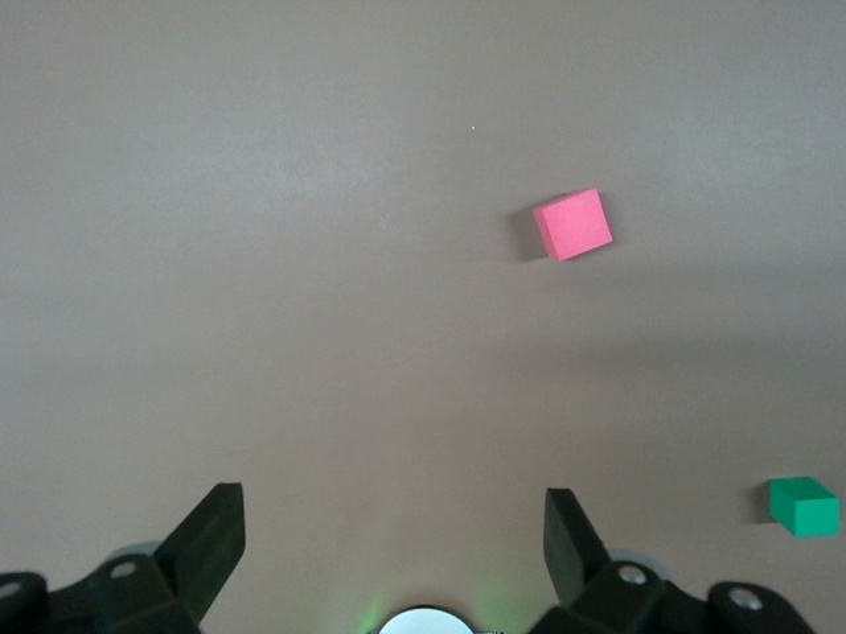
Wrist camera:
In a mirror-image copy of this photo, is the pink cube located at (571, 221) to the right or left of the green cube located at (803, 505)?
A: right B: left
A
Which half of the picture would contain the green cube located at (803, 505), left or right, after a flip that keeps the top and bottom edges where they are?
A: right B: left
B
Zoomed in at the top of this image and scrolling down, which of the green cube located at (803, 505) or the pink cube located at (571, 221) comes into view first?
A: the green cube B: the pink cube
B
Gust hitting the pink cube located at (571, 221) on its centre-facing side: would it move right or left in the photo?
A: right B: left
A
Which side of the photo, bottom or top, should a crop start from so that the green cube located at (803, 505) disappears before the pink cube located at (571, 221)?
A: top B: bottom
B
